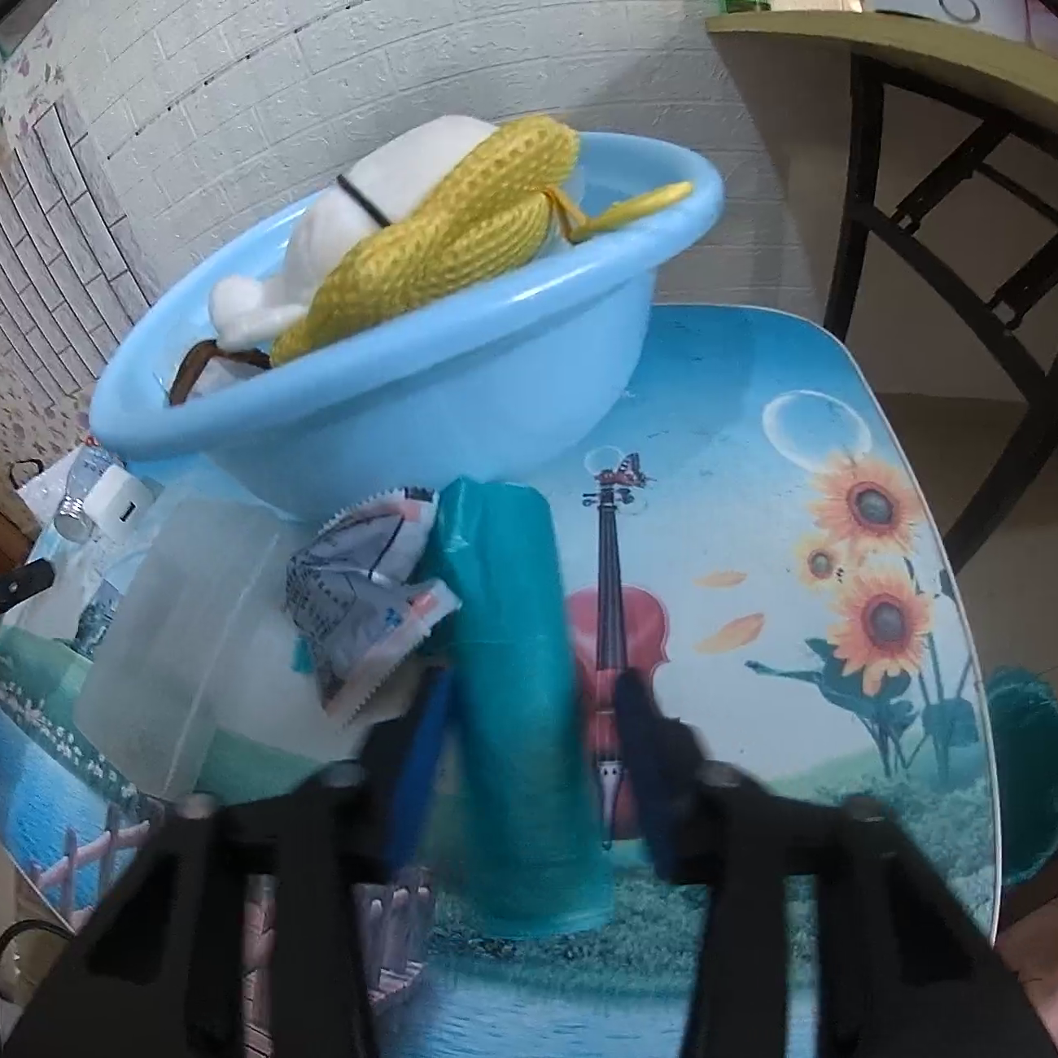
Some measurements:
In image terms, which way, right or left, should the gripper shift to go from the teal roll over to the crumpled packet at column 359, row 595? left
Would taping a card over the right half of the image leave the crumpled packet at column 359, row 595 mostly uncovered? yes
